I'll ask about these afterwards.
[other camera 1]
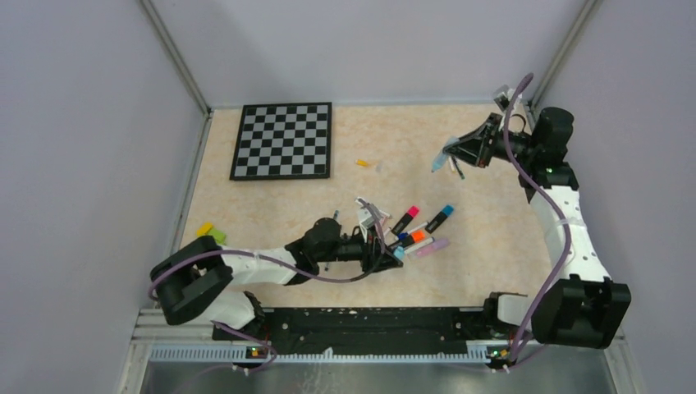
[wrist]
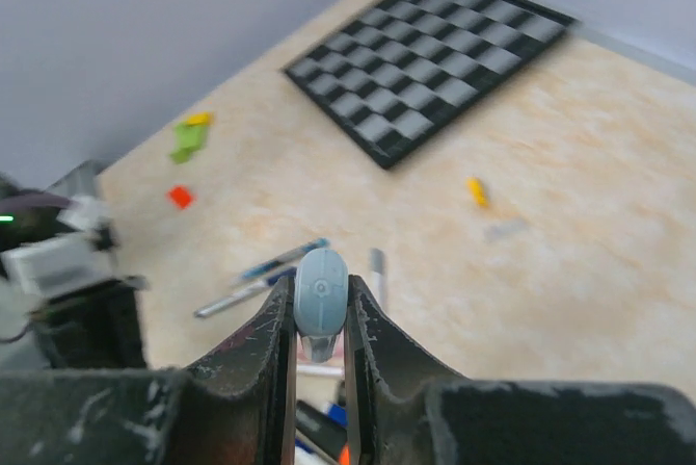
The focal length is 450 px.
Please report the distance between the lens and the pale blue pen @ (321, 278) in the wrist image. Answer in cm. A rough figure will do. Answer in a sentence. That's 11 cm.
